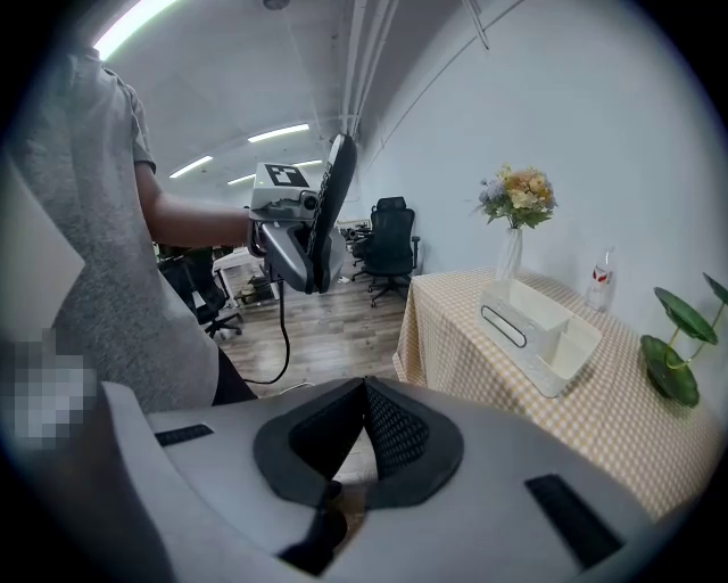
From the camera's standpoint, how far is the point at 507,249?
0.43 metres

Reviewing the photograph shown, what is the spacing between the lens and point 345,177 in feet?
0.36

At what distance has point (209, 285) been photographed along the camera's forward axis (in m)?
1.37

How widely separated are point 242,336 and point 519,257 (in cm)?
223.8

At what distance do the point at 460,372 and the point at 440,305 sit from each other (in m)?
0.19

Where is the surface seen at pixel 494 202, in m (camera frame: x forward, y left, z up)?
(0.401, -0.380, 0.271)

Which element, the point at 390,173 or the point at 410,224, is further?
the point at 390,173

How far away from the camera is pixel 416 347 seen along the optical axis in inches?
30.62

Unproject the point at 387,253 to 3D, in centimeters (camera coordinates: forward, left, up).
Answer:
(199.2, -26.6, 48.0)

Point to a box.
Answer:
(542, 330)

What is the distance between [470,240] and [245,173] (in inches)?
225.56

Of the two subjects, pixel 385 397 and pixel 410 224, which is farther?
pixel 410 224

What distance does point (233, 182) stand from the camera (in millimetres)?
3650

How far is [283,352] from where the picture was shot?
1.39 m

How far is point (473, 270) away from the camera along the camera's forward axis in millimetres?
663

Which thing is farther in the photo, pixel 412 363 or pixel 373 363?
pixel 373 363

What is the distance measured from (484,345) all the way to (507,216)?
0.39 meters

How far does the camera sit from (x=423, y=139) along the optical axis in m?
1.28
